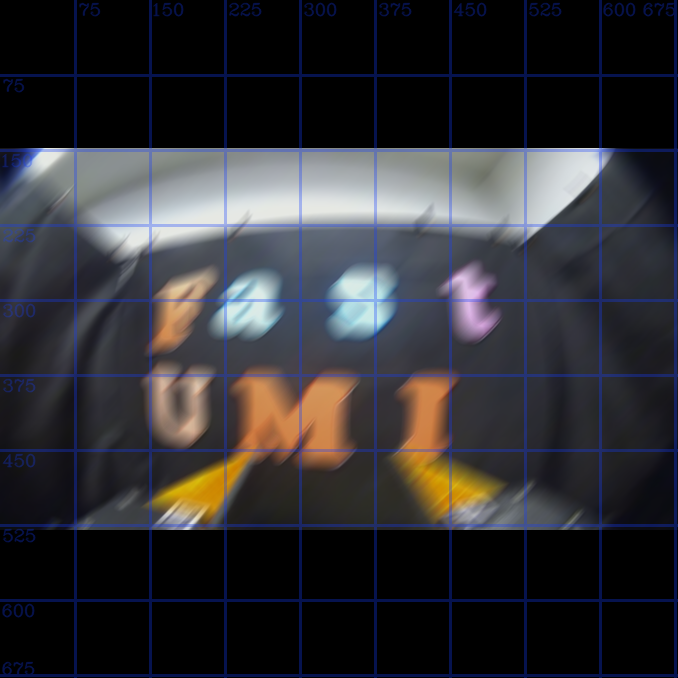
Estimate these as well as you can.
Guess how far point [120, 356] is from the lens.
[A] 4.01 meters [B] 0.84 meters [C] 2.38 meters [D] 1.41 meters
[B] 0.84 meters
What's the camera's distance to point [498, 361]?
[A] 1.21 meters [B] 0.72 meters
[B] 0.72 meters
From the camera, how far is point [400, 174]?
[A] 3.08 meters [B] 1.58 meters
[B] 1.58 meters
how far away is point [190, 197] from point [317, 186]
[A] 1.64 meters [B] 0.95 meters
[B] 0.95 meters
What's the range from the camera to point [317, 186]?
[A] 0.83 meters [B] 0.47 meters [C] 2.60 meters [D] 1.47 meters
[D] 1.47 meters
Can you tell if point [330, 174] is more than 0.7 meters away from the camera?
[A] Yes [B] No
[A] Yes
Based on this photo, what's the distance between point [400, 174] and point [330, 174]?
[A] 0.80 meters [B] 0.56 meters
[B] 0.56 meters
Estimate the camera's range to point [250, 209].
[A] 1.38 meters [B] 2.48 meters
[A] 1.38 meters
